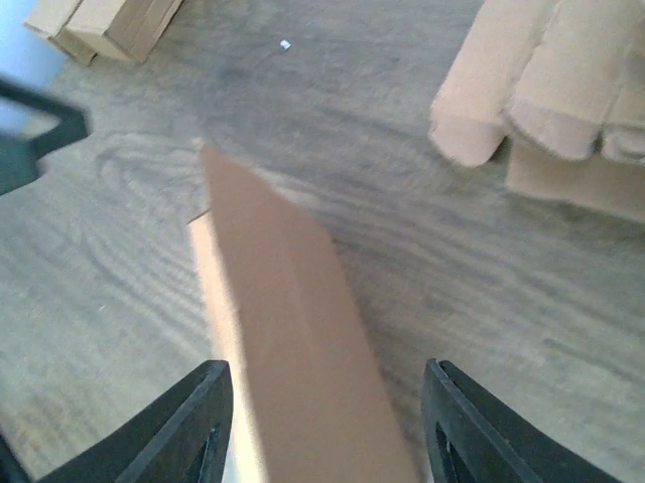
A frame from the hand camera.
Question: How far off is the point at column 325, row 225 from whoever took this picture? (Unit: inches) Number only.
Answer: 12.0

Question: How far off is the point at column 525, row 258 from whoever took this picture? (Unit: inches) Number only.
Answer: 9.4

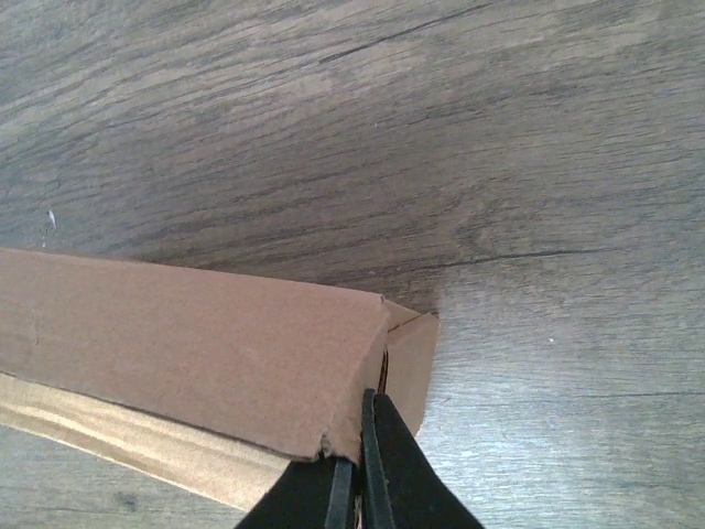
Question: How far off is the point at column 274, row 440 from whoever took this picture? (Unit: inches) Number only.
Answer: 2.6

Question: How far off is the point at column 409, row 434 from whoever took this picture? (Unit: inches) Number only.
Answer: 2.9

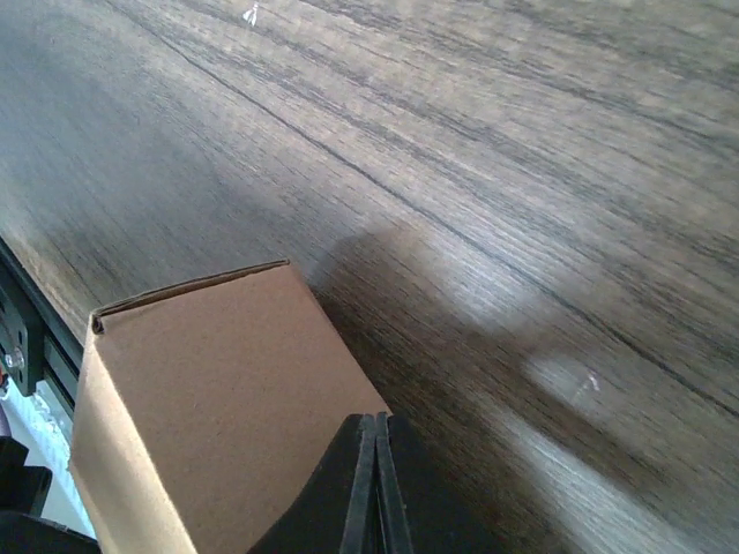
Question: How far off is the point at column 405, row 179 from whoever took this picture? (Unit: inches) Number only.
Answer: 4.4

Question: How far off is the point at column 604, row 375 from whoever took this picture? (Unit: inches) Number only.
Answer: 3.6

